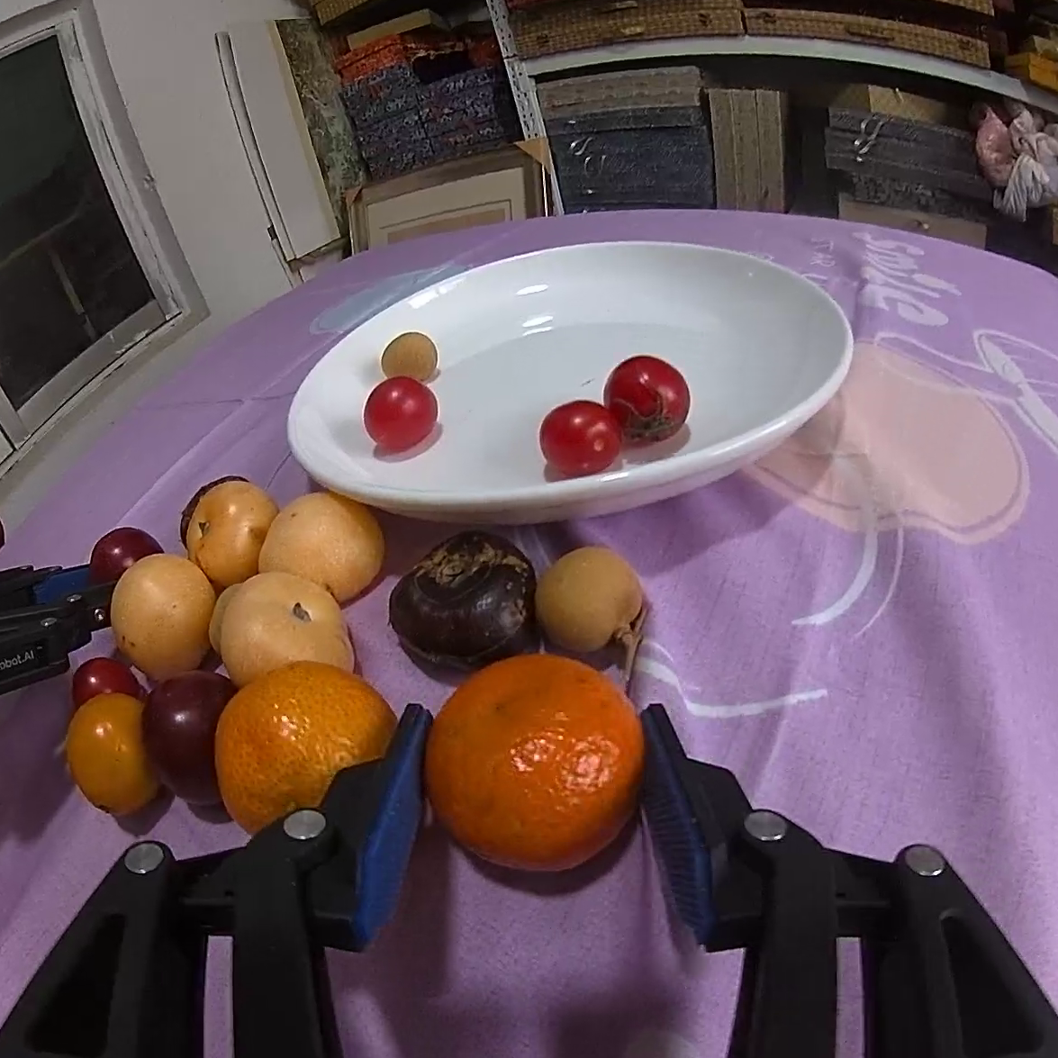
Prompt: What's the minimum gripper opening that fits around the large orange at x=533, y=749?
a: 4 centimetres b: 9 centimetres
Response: a

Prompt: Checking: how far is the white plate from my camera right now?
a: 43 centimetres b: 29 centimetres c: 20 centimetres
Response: b

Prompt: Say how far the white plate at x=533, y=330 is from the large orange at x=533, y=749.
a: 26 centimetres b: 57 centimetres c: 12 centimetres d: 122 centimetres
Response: a

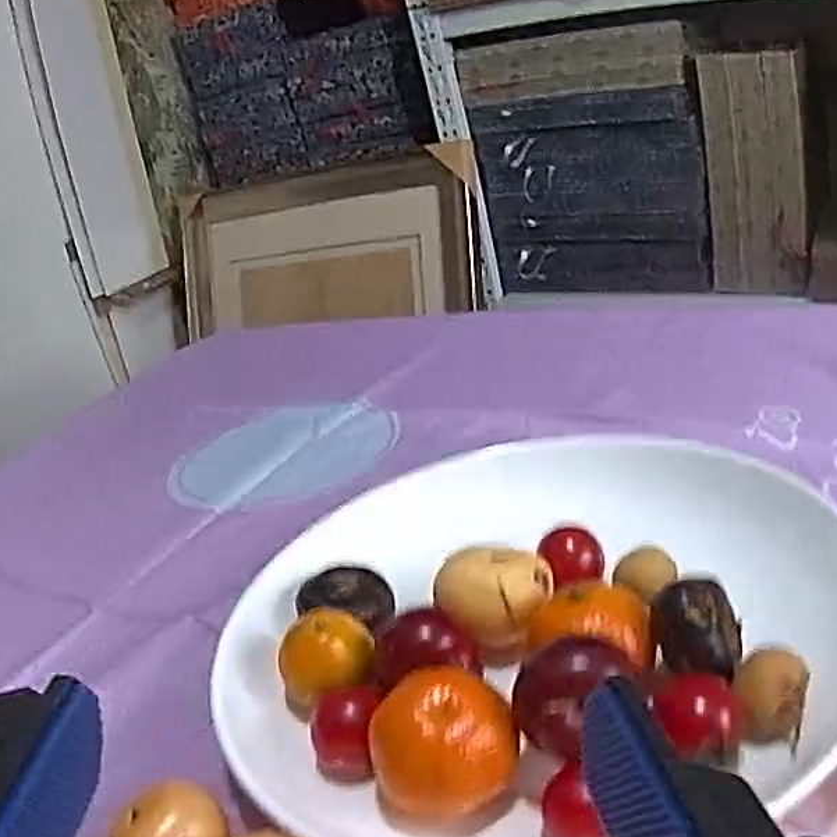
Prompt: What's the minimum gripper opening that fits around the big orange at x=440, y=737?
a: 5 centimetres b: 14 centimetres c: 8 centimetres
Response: a

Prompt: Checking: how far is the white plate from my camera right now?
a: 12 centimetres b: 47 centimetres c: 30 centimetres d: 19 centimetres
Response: c

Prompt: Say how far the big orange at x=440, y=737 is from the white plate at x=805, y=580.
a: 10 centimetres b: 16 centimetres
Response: b

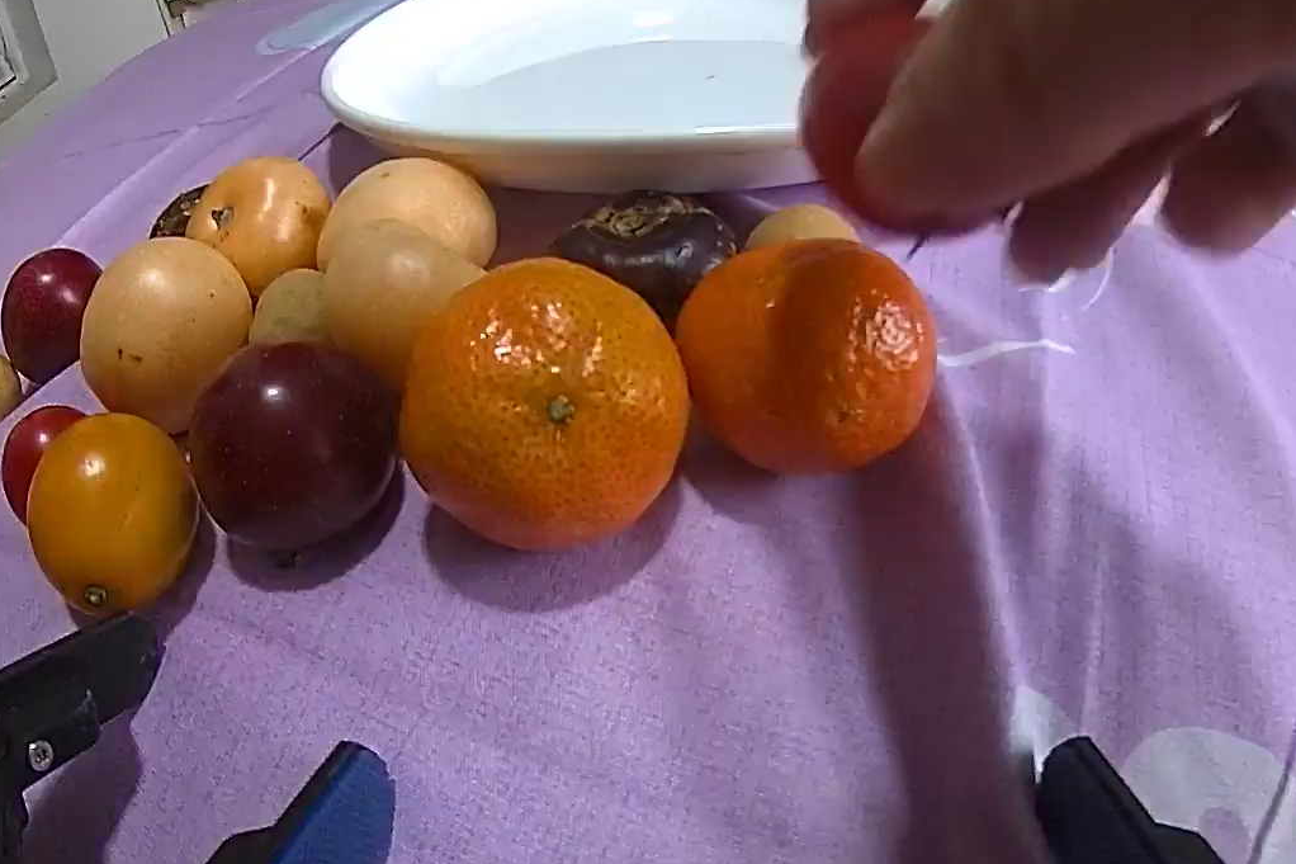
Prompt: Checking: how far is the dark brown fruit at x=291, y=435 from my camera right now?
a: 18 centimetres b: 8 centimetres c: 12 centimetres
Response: c

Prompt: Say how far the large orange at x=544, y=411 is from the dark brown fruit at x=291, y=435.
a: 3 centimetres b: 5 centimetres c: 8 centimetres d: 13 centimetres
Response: b

